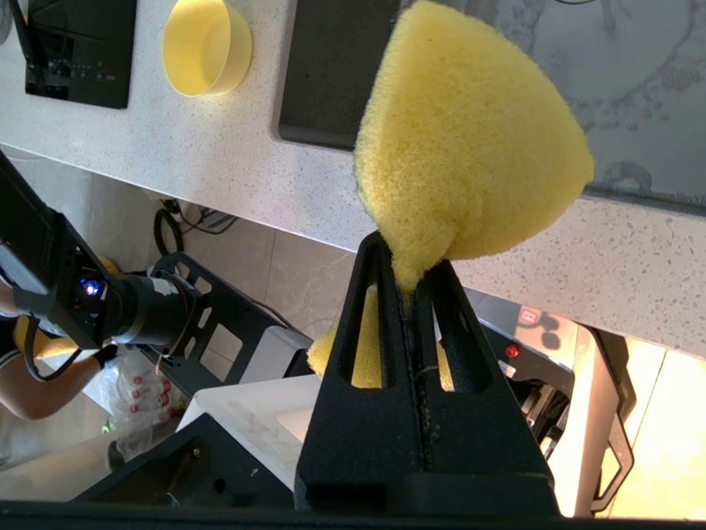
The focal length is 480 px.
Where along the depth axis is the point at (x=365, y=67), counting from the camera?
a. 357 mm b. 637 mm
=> b.
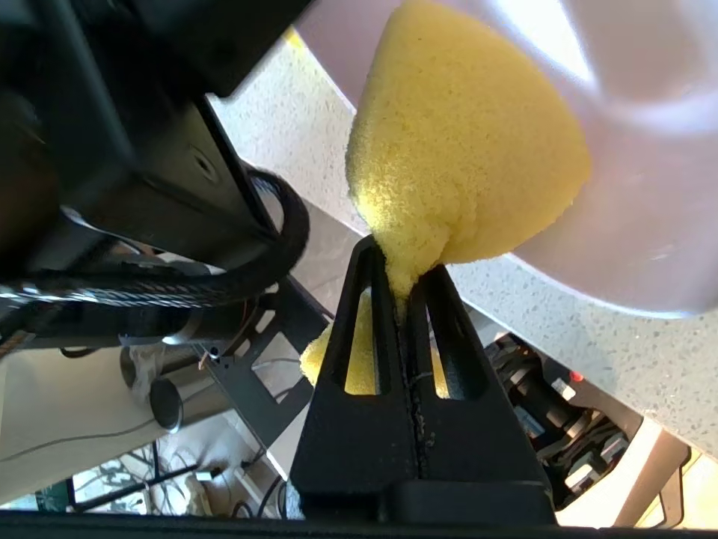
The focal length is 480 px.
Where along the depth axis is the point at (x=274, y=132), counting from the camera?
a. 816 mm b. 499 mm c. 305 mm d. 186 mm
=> b.
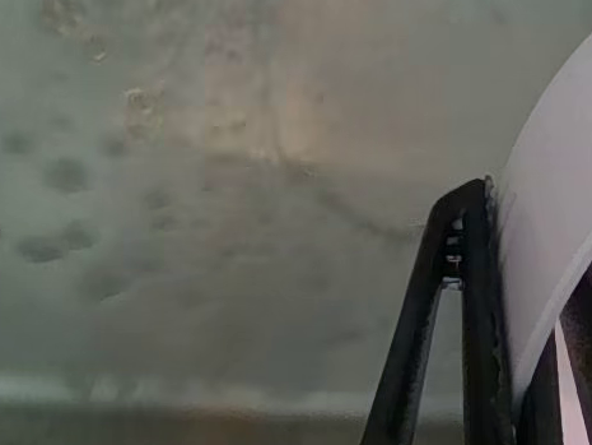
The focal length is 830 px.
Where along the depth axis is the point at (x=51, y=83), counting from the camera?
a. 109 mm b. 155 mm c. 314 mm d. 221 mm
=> c.
